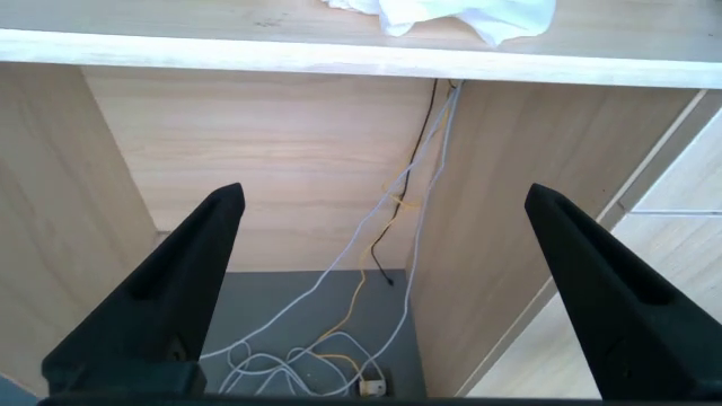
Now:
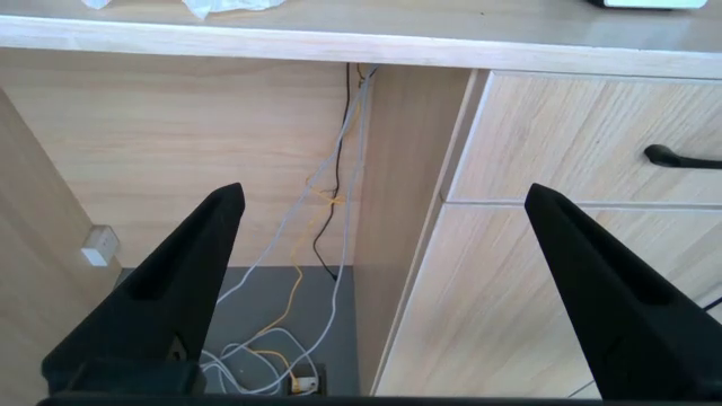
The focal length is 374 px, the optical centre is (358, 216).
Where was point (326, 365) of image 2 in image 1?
[391, 369]
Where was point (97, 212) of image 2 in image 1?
[163, 218]
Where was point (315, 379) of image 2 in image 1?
[382, 382]
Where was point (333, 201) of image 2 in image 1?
[401, 206]
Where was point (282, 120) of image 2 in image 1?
[362, 127]
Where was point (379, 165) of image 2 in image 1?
[476, 172]
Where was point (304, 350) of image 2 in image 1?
[368, 354]
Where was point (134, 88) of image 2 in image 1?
[223, 96]
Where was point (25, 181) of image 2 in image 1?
[110, 188]
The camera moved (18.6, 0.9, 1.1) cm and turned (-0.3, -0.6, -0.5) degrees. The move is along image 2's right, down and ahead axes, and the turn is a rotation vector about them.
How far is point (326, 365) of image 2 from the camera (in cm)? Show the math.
Match in image 1: (391, 369)
Lens distortion: small
Corrected for the turn = (391, 369) rotated by (0.3, 0.6, 0.5) degrees = (394, 367)
Shift in x = 394 - 326 = 68 px
Pixels from centre = 394 - 358 = 36 px
Depth = (focal length * move right - pixels from centre * move ahead) / shift = (374 * 18.6 - 36 * 1.1) / 68 = (6956.4 - 39.6) / 68 = 6916.8 / 68 = 101.7 cm
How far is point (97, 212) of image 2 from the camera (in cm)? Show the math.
Match in image 1: (163, 218)
Lens distortion: small
Corrected for the turn = (163, 218) rotated by (0.3, 0.6, 0.5) degrees = (168, 214)
Shift in x = 168 - 97 = 71 px
Pixels from centre = 168 - 358 = -190 px
Depth = (focal length * move right - pixels from centre * move ahead) / shift = (374 * 18.6 - (-190) * 1.1) / 71 = (6956.4 - (-209)) / 71 = 7165.4 / 71 = 100.9 cm
